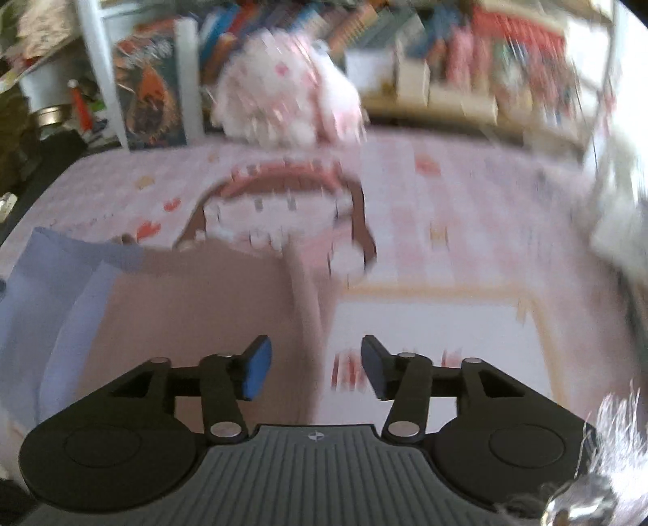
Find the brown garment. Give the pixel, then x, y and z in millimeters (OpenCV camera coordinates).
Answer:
(195, 298), at (-87, 21, 210)

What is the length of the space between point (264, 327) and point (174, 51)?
44.5 centimetres

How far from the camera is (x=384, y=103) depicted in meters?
0.43

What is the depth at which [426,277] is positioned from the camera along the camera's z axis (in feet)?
0.80

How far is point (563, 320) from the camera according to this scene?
199 millimetres

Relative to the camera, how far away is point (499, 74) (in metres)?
0.36

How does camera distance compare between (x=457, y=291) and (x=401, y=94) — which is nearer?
(x=457, y=291)

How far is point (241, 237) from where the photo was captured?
0.29m

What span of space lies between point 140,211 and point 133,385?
13.21 inches

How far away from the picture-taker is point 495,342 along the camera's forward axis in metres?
0.20

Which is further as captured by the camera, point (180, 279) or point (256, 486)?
point (180, 279)

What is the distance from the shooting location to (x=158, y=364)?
3.22 inches

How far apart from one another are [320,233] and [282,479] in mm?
253

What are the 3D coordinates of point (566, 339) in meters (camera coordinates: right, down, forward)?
(0.218, 0.060, 0.186)

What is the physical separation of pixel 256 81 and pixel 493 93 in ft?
1.30

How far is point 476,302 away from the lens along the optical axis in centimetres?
22.2

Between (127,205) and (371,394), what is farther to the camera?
(127,205)

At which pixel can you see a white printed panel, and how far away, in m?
[429, 336], 0.207 m

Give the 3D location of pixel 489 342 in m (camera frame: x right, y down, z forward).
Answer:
(0.134, 0.055, 0.197)
